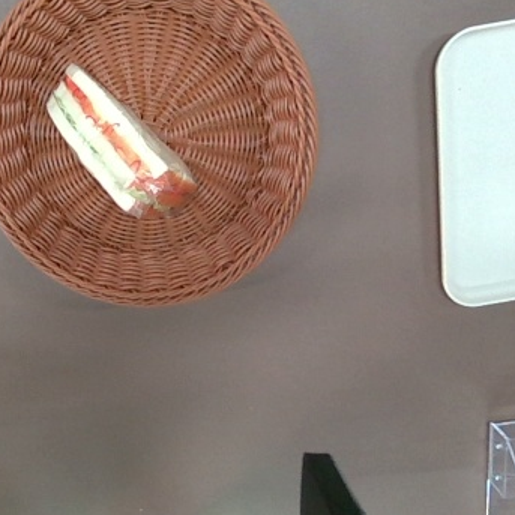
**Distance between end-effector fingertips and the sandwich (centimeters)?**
32.2

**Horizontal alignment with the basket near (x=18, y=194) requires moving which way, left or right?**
left

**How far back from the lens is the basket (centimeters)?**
52.8

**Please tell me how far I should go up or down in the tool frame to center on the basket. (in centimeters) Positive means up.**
6.4

